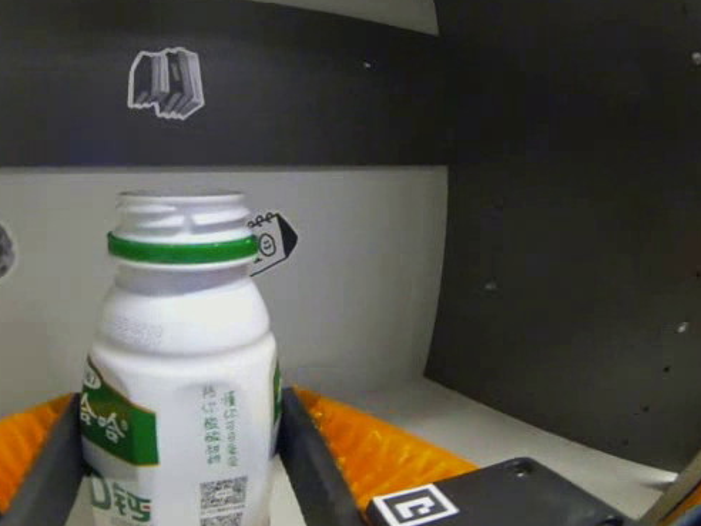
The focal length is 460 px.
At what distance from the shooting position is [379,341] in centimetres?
36.1

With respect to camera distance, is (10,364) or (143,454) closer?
(143,454)

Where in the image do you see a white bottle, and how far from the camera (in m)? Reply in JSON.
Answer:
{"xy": [185, 401], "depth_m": 0.100}

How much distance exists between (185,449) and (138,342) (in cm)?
3.6

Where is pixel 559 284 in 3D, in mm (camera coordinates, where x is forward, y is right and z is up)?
(296, 147, -23)

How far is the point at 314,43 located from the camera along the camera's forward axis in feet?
0.865

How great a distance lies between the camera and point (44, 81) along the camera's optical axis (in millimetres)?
177

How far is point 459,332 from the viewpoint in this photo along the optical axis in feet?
1.234

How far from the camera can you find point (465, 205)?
13.99 inches

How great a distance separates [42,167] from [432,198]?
0.277 meters

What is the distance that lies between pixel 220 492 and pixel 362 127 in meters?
0.260

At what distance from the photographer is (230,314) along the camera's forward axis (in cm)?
10.5

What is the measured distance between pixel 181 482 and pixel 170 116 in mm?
206

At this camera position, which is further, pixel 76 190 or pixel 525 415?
pixel 525 415

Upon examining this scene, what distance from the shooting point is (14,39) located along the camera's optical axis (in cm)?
16.0

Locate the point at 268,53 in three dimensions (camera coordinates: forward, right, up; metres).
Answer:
(0.247, -0.043, 0.143)

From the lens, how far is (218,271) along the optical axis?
0.335ft

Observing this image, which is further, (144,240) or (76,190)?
(76,190)
